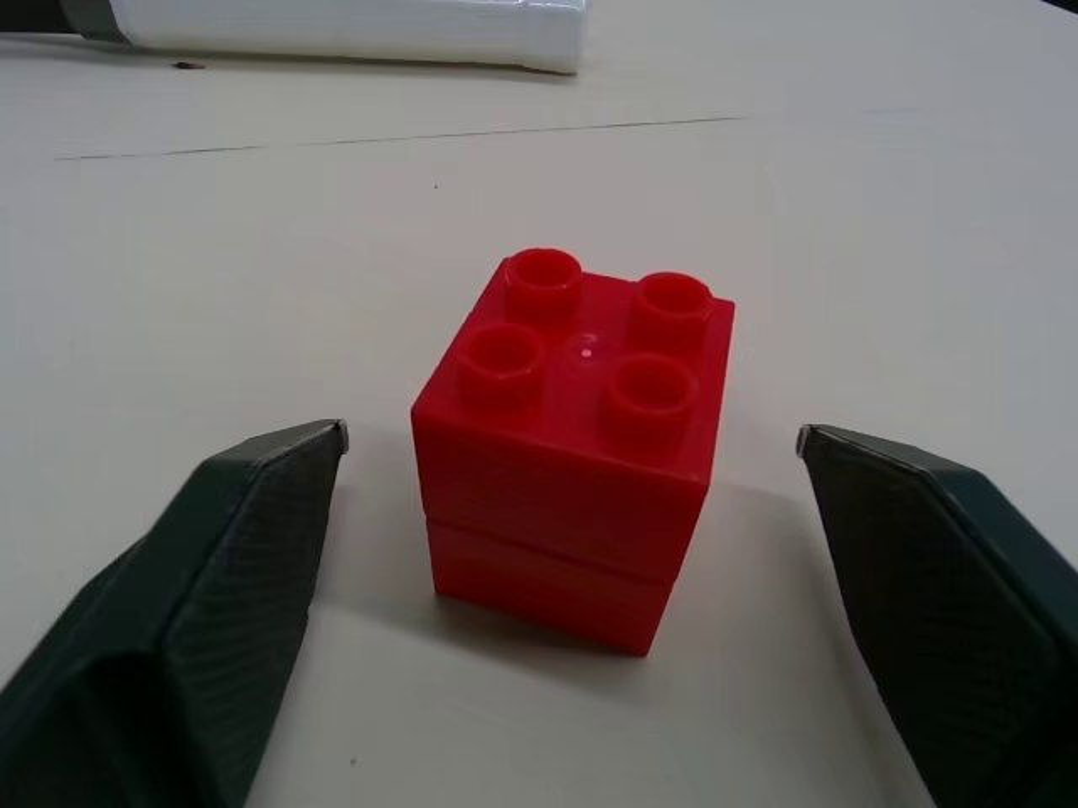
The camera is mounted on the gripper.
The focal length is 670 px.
Before I do anything, I need to know how wide the red brick at (575,457) is. (in cm) Answer: 3.2 cm
